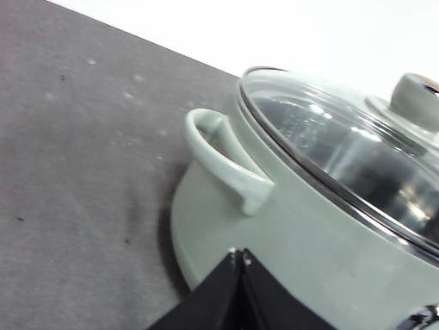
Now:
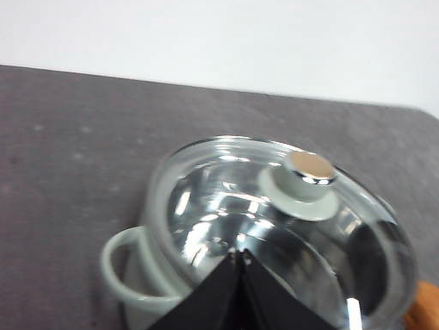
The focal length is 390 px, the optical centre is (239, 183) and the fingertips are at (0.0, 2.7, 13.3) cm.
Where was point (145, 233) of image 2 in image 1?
[229, 121]
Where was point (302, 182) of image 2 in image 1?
[433, 98]
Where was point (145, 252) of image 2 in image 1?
[231, 135]
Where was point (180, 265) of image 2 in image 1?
[284, 140]
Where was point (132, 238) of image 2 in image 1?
[215, 121]
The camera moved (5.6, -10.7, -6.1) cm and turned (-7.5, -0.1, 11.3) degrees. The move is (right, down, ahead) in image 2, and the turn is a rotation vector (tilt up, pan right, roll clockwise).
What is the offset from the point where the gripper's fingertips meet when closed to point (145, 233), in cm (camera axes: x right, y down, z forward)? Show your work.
In image 1: (229, 121)
Lens distortion: small
Corrected for the turn = (229, 121) rotated by (7.5, 0.1, -11.3) degrees = (212, 71)
Shift in y = 71 - 233 = -162 px
Pixels from centre = 71 - 183 = -112 px
Depth = (focal length * move down - pixels from centre * move ahead) / shift = (390 * (-10.7) - (-112) * (-6.1)) / (-162) = (-4173 - 683.2) / (-162) = -4856.2 / (-162) = 30.0 cm
Right of the camera = (x - centre x) * depth / focal length = (145 - 239) * 30.0 / 390 = -7.2 cm
Down from the camera = (y - centre y) * depth / focal length = (233 - 183) * 30.0 / 390 = 3.8 cm
Offset = (right, down, depth) - fingertips = (-7.2, 3.8, 30.0) - (0.0, 2.7, 13.3) = (-7.2, 1.1, 16.7) cm
Between the fingers? no
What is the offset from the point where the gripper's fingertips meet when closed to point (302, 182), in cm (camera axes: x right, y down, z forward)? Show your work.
In image 1: (433, 98)
Lens distortion: small
Corrected for the turn = (433, 98) rotated by (7.5, 0.1, -11.3) degrees = (416, 4)
Shift in y = 4 - 182 = -178 px
Pixels from centre = 4 - 183 = -179 px
Depth = (focal length * move down - pixels from centre * move ahead) / shift = (390 * (-10.7) - (-179) * (-6.1)) / (-178) = (-4173 - 1091.9) / (-178) = -5264.9 / (-178) = 29.6 cm
Right of the camera = (x - centre x) * depth / focal length = (302 - 239) * 29.6 / 390 = 4.8 cm
Down from the camera = (y - centre y) * depth / focal length = (182 - 183) * 29.6 / 390 = -0.1 cm
Offset = (right, down, depth) - fingertips = (4.8, -0.1, 29.6) - (0.0, 2.7, 13.3) = (4.8, -2.8, 16.3) cm
Between the fingers? no
